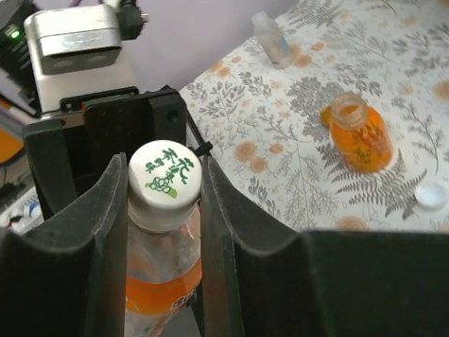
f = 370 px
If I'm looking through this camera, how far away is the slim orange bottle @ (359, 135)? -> That's 0.44 meters.
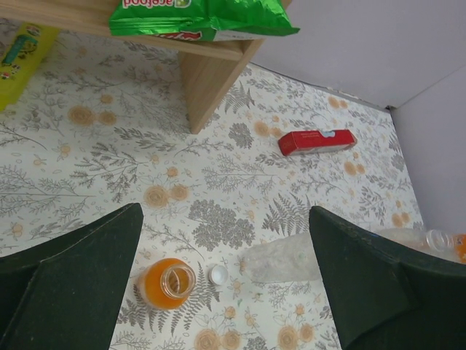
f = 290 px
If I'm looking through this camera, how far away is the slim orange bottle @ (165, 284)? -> That's 0.32 meters.
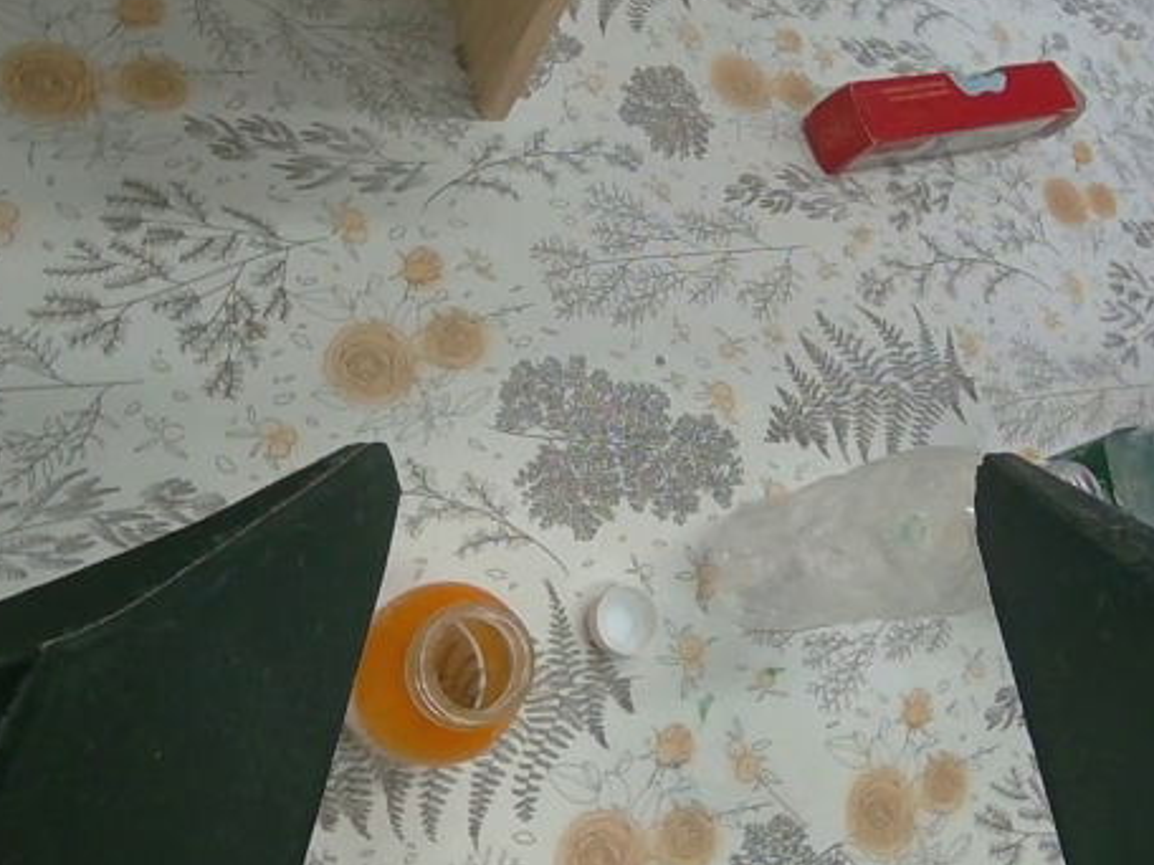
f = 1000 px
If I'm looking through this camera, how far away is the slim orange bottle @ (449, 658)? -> That's 0.32 meters.
